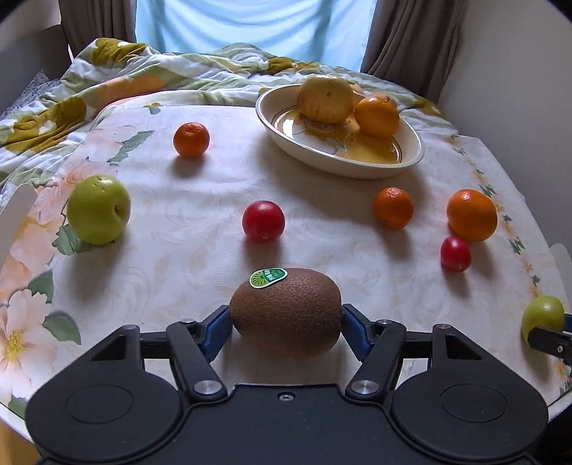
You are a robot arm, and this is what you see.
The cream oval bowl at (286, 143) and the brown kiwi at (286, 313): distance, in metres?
0.167 metres
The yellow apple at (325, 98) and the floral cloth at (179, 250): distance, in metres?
0.229 metres
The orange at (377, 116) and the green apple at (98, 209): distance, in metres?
0.300 metres
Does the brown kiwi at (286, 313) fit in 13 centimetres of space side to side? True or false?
true
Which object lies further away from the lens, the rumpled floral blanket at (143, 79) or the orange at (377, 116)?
the rumpled floral blanket
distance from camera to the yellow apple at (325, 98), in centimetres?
26.8 centimetres
